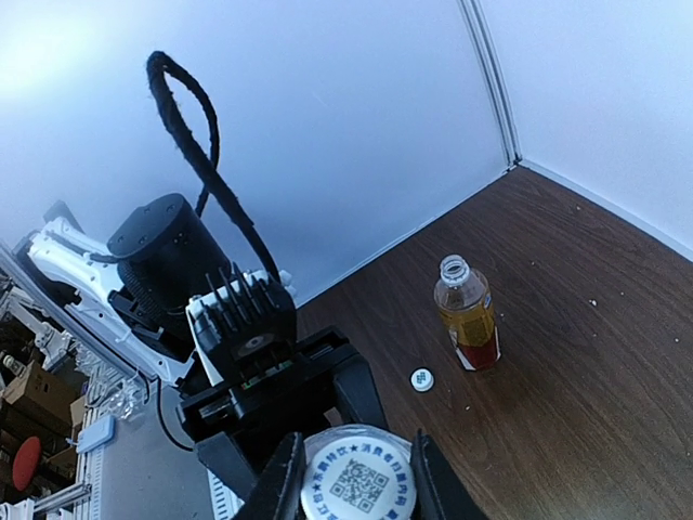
[request] If you kept only the pixel columns with index above width / 2, would the bottle @ (462, 293) still be visible?
(A) yes
(B) no
[reply] (A) yes
[request] Suppose a camera move to centre the bottle @ (462, 293) is too large. Which side of centre will the bottle @ (462, 293) end up on, right or left?
(A) right
(B) left
[reply] (B) left
[request] Sweeping upward from the bottom border of the picture, would the white cap @ (422, 378) be reached after the bottle @ (462, 293)?
(A) no
(B) yes
[reply] (A) no
